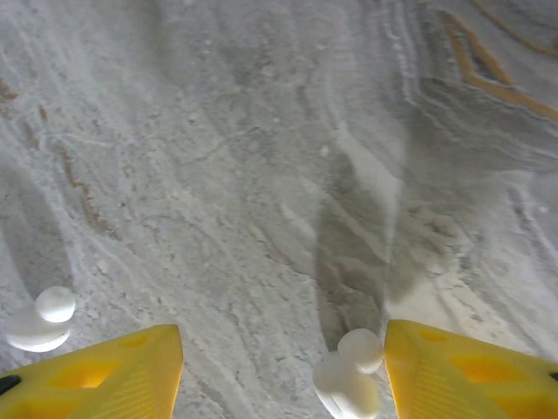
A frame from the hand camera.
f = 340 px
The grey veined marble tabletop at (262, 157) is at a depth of 3.6 in.
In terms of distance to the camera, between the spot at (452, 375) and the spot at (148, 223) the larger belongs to the spot at (148, 223).
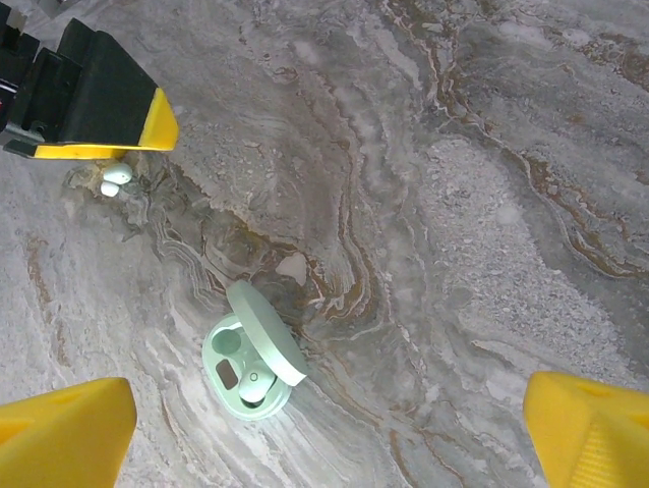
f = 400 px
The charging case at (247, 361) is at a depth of 8.3 in.
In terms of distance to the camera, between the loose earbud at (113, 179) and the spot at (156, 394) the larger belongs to the loose earbud at (113, 179).
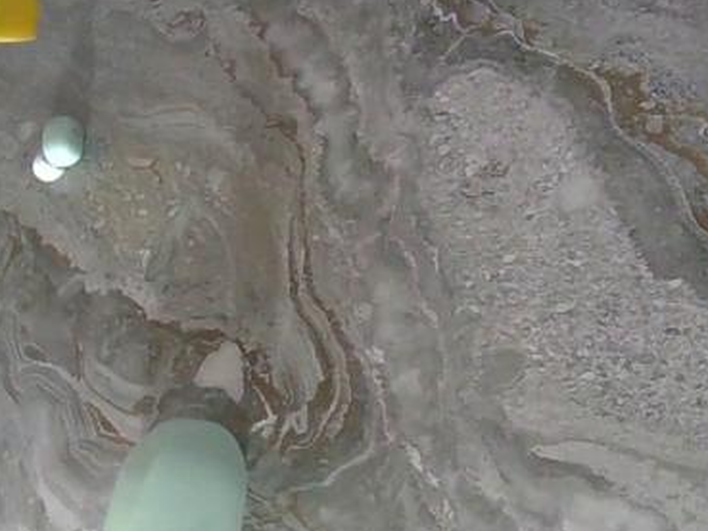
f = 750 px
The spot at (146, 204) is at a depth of 11.8 in.
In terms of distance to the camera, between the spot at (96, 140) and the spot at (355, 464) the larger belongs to the spot at (96, 140).
